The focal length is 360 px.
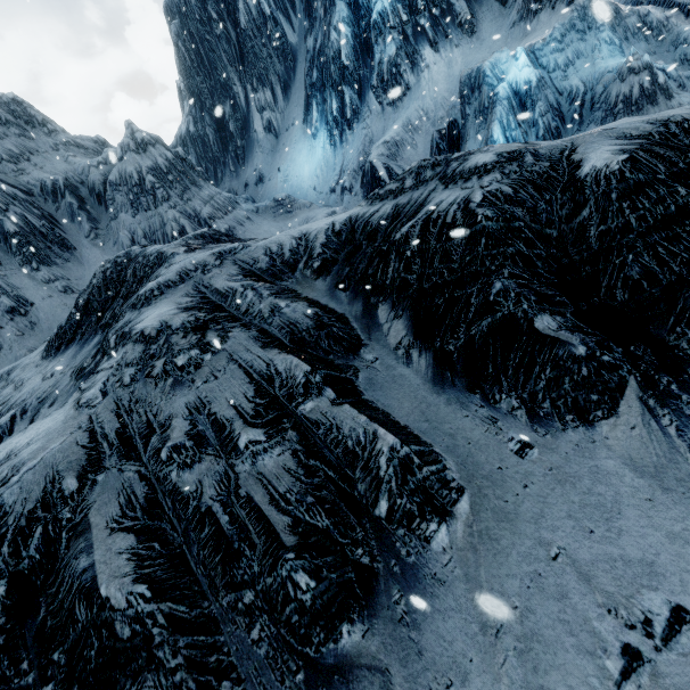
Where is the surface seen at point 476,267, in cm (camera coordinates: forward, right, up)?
(381, 139, 82)

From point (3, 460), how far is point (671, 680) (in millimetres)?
5614

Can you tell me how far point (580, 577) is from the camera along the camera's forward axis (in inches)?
85.8

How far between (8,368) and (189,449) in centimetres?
1009

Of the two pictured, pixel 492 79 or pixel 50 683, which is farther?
pixel 492 79

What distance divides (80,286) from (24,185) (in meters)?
6.16

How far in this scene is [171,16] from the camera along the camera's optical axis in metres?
33.7

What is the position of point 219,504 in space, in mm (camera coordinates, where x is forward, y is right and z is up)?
(2867, -977, -1245)

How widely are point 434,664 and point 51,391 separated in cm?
798

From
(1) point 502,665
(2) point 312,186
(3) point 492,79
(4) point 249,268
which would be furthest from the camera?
(2) point 312,186

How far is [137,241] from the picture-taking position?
15.3 m

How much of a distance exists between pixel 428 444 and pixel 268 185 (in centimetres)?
2503

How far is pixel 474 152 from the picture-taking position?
194 inches

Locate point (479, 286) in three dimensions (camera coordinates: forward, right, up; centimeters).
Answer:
(373, 139, 60)

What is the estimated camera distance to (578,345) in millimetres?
3087

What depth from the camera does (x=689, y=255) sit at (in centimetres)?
315

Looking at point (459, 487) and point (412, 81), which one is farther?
point (412, 81)

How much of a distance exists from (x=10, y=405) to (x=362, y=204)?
8.04 m

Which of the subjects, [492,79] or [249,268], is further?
[492,79]

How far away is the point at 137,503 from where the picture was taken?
308cm

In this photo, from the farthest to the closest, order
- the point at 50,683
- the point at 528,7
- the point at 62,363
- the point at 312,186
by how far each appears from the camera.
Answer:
the point at 312,186
the point at 528,7
the point at 62,363
the point at 50,683

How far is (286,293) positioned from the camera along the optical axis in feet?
17.1

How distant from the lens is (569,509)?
247 centimetres
